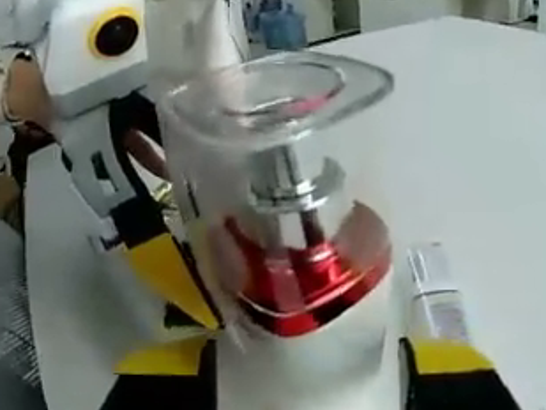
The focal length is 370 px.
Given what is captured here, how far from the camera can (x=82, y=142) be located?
17.2 centimetres

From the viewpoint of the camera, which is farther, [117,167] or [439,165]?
[439,165]

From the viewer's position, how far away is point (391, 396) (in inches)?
6.55

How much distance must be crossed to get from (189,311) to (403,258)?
0.499 feet

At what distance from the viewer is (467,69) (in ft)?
1.730

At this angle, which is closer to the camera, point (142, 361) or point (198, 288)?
point (142, 361)

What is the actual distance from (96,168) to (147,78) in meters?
0.054

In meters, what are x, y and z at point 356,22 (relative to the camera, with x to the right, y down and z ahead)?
(0.818, -1.854, 3.388)

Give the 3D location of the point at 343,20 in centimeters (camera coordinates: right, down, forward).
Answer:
(70.5, -190.7, 346.5)

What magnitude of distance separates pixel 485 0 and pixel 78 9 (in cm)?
328.0

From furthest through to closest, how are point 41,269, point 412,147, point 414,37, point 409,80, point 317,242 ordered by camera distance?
point 414,37, point 409,80, point 412,147, point 41,269, point 317,242

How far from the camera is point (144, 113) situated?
194 mm

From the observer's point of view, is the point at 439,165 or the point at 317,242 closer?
the point at 317,242

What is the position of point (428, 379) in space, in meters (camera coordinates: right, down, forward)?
(0.038, 0.045, 0.081)

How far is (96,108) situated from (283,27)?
3.594m

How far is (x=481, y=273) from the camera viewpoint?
21.7 cm

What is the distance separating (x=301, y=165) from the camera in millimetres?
69

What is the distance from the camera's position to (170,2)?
8.6 centimetres

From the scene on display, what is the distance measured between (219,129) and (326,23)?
3891 millimetres

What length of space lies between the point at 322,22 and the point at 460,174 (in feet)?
11.945

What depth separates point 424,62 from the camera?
0.577 meters

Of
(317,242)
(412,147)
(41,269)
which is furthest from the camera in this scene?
(412,147)

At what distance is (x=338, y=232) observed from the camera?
0.078 m
